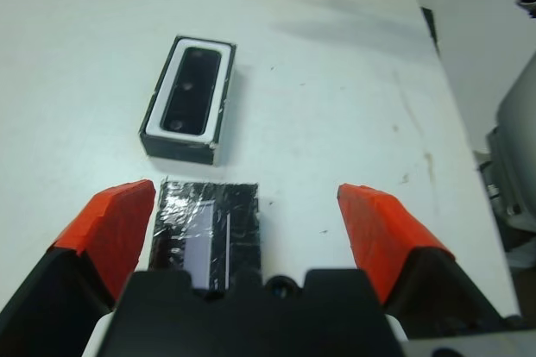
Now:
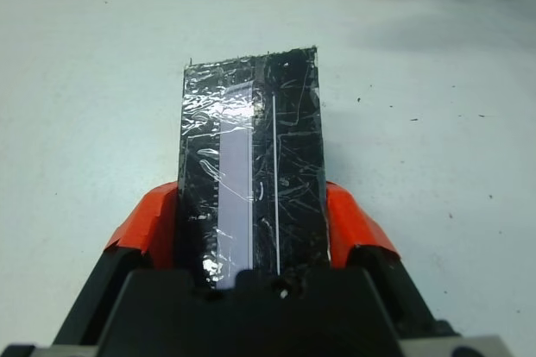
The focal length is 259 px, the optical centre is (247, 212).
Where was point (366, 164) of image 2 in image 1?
[274, 105]
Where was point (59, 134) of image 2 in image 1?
[60, 57]
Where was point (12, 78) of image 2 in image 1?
[25, 16]
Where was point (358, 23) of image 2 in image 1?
[289, 25]
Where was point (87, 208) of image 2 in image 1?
[77, 104]
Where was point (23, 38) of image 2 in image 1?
out of view
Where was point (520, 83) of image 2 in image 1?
[385, 75]
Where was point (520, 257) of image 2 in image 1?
[354, 163]
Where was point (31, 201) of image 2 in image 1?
[34, 95]
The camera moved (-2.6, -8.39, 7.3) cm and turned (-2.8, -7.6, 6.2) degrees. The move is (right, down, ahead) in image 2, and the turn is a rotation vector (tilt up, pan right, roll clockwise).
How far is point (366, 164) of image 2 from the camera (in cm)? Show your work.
Same point in image 1: (274, 105)
Lens distortion: small
Corrected for the turn = (274, 105) rotated by (2.8, 7.6, -6.2) degrees = (297, 83)
Parallax in y = 83 - 164 = -81 px
Pixels from centre = 83 - 212 = -129 px
Depth = (focal length * move down - pixels from centre * move ahead) / parallax = (259 * (-8.39) - (-129) * 7.3) / (-81) = (-2173.01 - (-941.7)) / (-81) = -1231.31 / (-81) = 15.2 cm
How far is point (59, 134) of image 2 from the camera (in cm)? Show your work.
Same point in image 1: (60, 57)
Lens distortion: small
Corrected for the turn = (60, 57) rotated by (2.8, 7.6, -6.2) degrees = (89, 72)
Parallax in y = 72 - 134 = -62 px
Pixels from centre = 72 - 212 = -140 px
Depth = (focal length * move down - pixels from centre * move ahead) / parallax = (259 * (-8.39) - (-140) * 7.3) / (-62) = (-2173.01 - (-1022)) / (-62) = -1151.01 / (-62) = 18.6 cm
